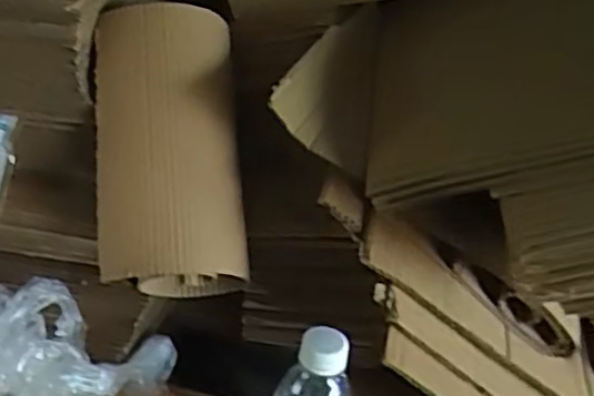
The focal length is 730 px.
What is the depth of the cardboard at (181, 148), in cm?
72.0
